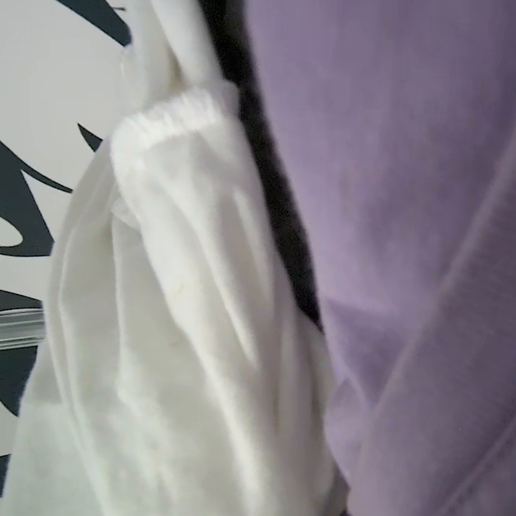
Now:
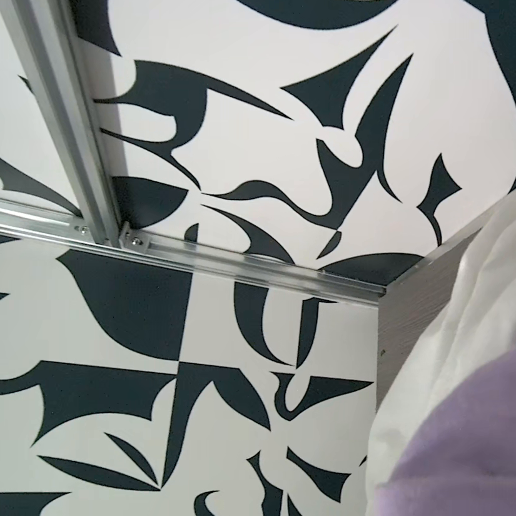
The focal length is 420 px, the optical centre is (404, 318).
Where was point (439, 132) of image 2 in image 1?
[43, 95]
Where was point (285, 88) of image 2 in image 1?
out of view
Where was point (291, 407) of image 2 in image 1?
hidden
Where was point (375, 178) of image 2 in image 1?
[31, 180]
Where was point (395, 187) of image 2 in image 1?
[71, 184]
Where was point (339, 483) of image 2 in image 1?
out of view
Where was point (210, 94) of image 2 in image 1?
out of view
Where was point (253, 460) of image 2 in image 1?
out of view
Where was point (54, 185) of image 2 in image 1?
out of view
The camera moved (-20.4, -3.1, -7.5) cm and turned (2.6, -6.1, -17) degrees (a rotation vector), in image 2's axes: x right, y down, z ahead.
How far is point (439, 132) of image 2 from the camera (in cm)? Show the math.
In image 1: (43, 95)
Lens distortion: small, but non-square pixels can throw off triangulation
Depth ~ 40.4 cm
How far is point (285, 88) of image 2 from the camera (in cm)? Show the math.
In image 1: out of view, so can't triangulate
Depth ~ 36.4 cm
